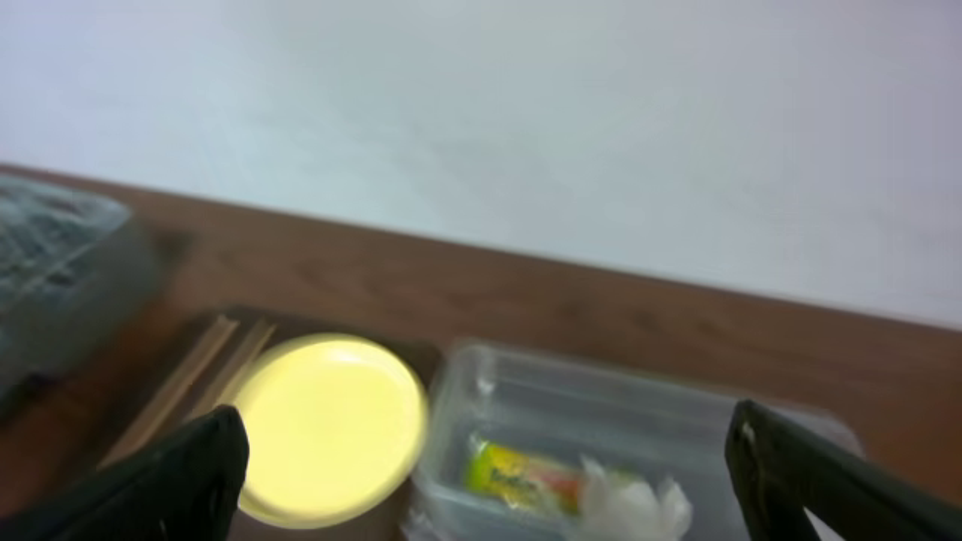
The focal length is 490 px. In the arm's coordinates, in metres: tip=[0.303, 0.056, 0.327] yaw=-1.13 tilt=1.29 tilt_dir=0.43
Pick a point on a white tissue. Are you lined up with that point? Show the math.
White tissue: at (629, 513)
Where the gripper would land if lowered vertically: below the image
Offset right in the image: about 0.131 m
Offset up in the image: about 0.118 m
Image right, in the arm's axes = (cos(yaw), sin(yaw)) = (cos(-1.13), sin(-1.13)) = (0.427, -0.904)
Image up, in the arm's axes = (-sin(yaw), cos(yaw)) = (0.904, 0.427)
Move = offset right * image right + offset up * image up = 0.131 * (0.427, -0.904) + 0.118 * (0.904, 0.427) = (0.163, -0.068) m
Target = tip + move = (0.303, 0.056) + (0.163, -0.068) = (0.466, -0.012) m
Length of the move = sqrt(0.163^2 + (-0.068)^2) = 0.177 m
Lined up (within 0.02 m)? 0.177 >= 0.02, so no
